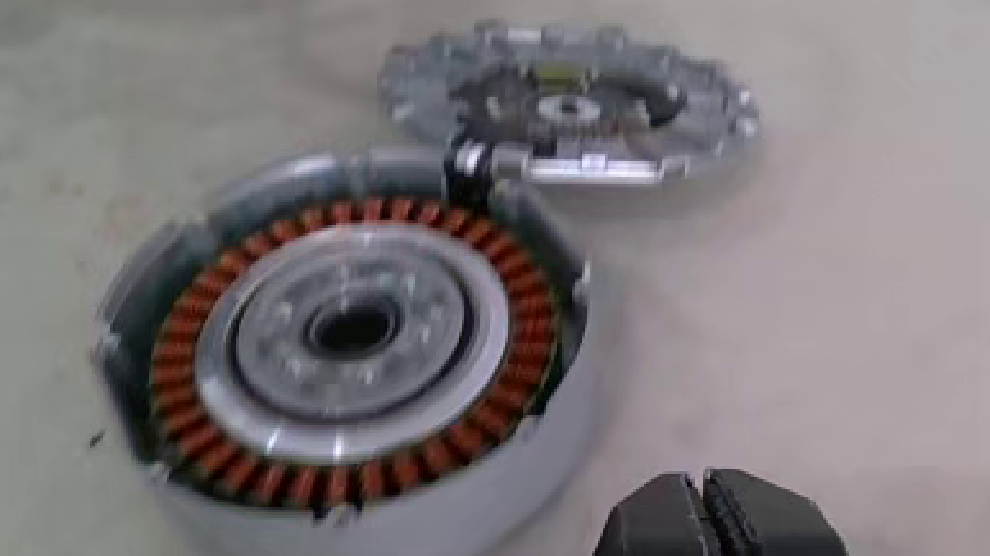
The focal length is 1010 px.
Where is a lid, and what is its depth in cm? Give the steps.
Position in the image: (568, 106)
Edge pixels: (382, 100), (754, 109)
Apparent size = √((754 − 382)² + (109 − 100)²) = 372 px
Physical size ≈ 8.8 cm
Distance from the camera = focal length × physical size / apparent size = 1010 × 8.8 / 372 = 23.9 cm
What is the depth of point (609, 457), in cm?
20.0
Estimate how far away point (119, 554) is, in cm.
19.3
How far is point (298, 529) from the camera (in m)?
0.170
